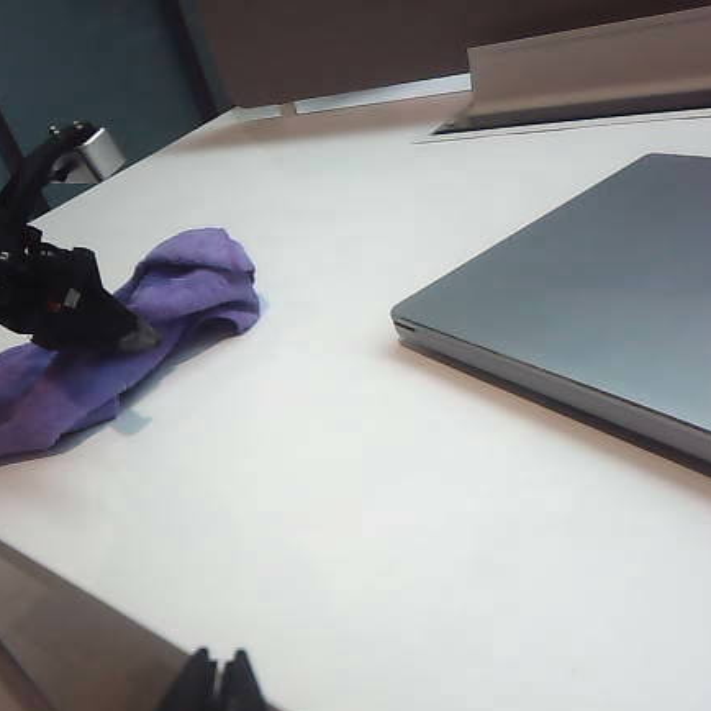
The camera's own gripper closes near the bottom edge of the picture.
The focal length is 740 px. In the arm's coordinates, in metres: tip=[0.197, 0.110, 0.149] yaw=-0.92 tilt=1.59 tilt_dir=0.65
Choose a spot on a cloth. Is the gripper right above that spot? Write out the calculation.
Cloth: pixel (95, 380)
Where the gripper would land: below the picture
Gap right in the picture ≈ -0.159 m
Gap up in the picture ≈ 0.339 m
Picture right, in the arm's axes = (cos(yaw), sin(yaw)) = (cos(-0.92), sin(-0.92)) = (0.606, -0.796)
Picture up, in the arm's axes = (-sin(yaw), cos(yaw)) = (0.796, 0.606)
Move = gap right × picture right + gap up × picture up = -0.159 × (0.606, -0.796) + 0.339 × (0.796, 0.606) = (0.173, 0.332) m
Goal = tip + move = (0.197, 0.110) + (0.173, 0.332) = (0.370, 0.442) m
Length of the move = √(0.173² + 0.332²) = 0.374 m
Lined up (within 0.02 m)? 0.374 ≥ 0.02, so no
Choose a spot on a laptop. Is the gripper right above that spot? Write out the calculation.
Laptop: pixel (644, 313)
Where the gripper would land: below the picture
Gap right in the picture ≈ 0.141 m
Gap up in the picture ≈ 0.257 m
Picture right, in the arm's axes = (cos(yaw), sin(yaw)) = (cos(-0.92), sin(-0.92)) = (0.606, -0.796)
Picture up, in the arm's axes = (-sin(yaw), cos(yaw)) = (0.796, 0.606)
Move = gap right × picture right + gap up × picture up = 0.141 × (0.606, -0.796) + 0.257 × (0.796, 0.606) = (0.290, 0.044) m
Goal = tip + move = (0.197, 0.110) + (0.290, 0.044) = (0.487, 0.154) m
Length of the move = √(0.290² + 0.044²) = 0.293 m
Lined up (within 0.02 m)? 0.293 ≥ 0.02, so no
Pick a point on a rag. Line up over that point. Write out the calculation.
Rag: pixel (7, 400)
Where the gripper would land: below the picture
Gap right in the picture ≈ -0.234 m
Gap up in the picture ≈ 0.362 m
Picture right, in the arm's axes = (cos(yaw), sin(yaw)) = (cos(-0.92), sin(-0.92)) = (0.606, -0.796)
Picture up, in the arm's axes = (-sin(yaw), cos(yaw)) = (0.796, 0.606)
Move = gap right × picture right + gap up × picture up = -0.234 × (0.606, -0.796) + 0.362 × (0.796, 0.606) = (0.146, 0.406) m
Goal = tip + move = (0.197, 0.110) + (0.146, 0.406) = (0.343, 0.516) m
Length of the move = √(0.146² + 0.406²) = 0.431 m
Already lined up (within 0.02 m)? 0.431 ≥ 0.02, so no
